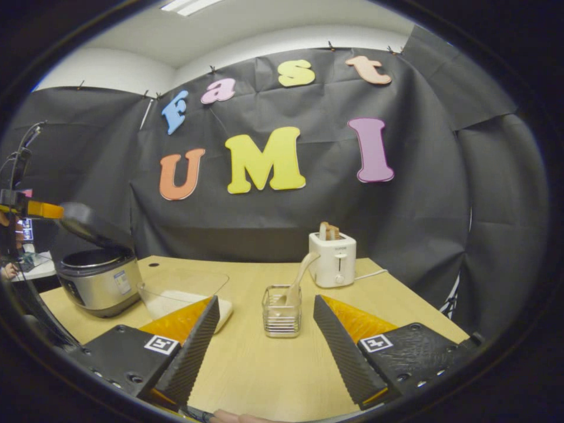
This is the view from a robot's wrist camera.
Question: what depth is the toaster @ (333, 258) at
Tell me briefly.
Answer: Close to 52.5 cm.

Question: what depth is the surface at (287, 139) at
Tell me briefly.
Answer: Close to 79.6 cm.

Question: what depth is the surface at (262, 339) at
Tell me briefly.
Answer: Close to 28.3 cm.

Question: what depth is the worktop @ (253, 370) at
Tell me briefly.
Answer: Close to 19.0 cm.

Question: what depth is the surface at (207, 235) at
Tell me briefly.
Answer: Close to 88.6 cm.

